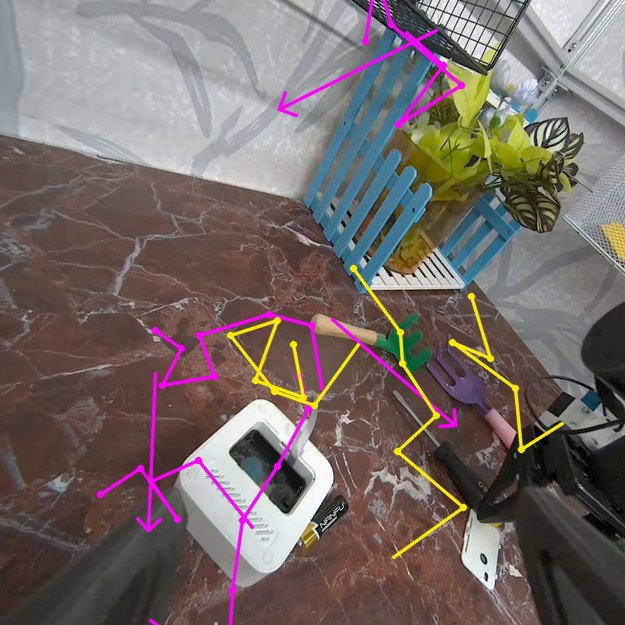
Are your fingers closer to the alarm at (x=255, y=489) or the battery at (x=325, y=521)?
The alarm.
